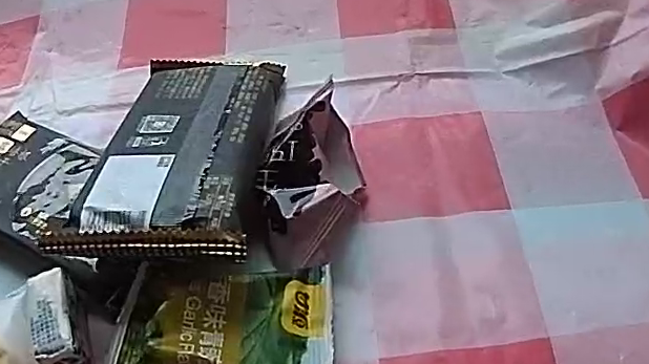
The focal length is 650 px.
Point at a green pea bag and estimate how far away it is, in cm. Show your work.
Position in the image: (210, 335)
Edges: (117, 330), (332, 342)
Apparent span = sqrt((332 - 117)^2 + (342 - 330)^2) = 215 px
Actual span ≈ 6.8 cm
Depth = focal length * actual span / apparent span = 650 * 6.8 / 215 = 20.6 cm
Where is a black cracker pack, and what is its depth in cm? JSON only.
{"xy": [169, 189], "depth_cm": 20.3}
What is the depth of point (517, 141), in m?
0.26
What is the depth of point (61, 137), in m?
0.26
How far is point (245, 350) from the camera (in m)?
0.19
